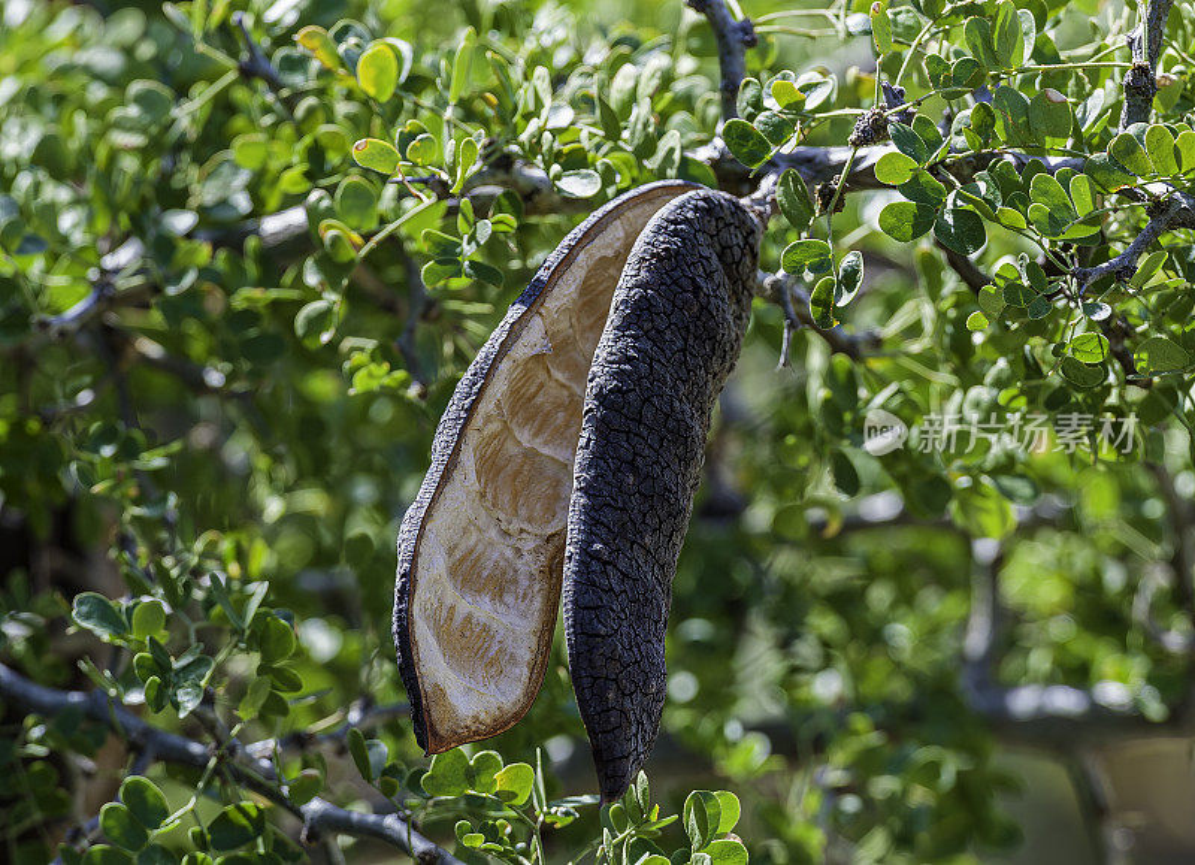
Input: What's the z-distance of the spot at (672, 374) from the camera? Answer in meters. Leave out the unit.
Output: 0.339
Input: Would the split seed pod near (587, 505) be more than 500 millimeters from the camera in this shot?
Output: no
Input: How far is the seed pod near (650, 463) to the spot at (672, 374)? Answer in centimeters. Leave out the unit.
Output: 1.9
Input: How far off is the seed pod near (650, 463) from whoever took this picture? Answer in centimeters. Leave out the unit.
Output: 33.2
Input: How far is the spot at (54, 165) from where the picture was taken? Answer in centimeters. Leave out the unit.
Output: 49.2
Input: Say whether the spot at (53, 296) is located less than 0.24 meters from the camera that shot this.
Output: no
